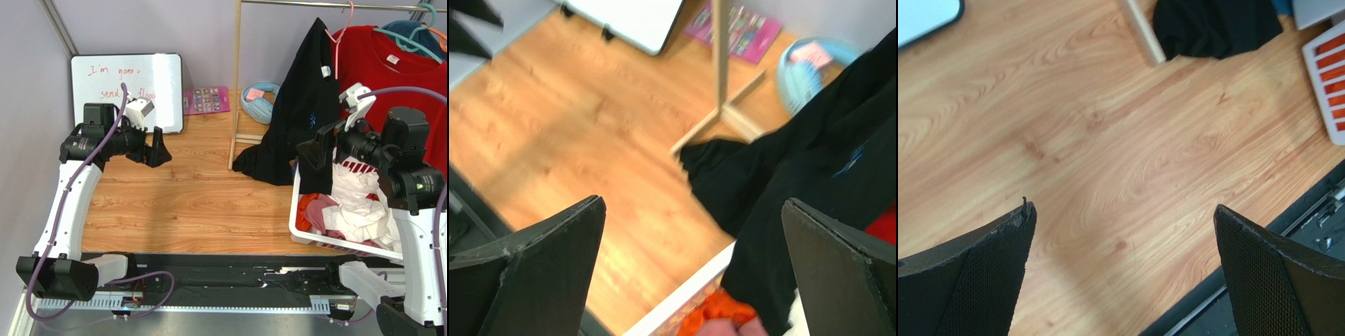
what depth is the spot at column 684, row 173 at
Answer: 57.8 cm
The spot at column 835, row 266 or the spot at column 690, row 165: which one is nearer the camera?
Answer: the spot at column 835, row 266
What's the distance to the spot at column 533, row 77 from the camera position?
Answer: 72.4 cm
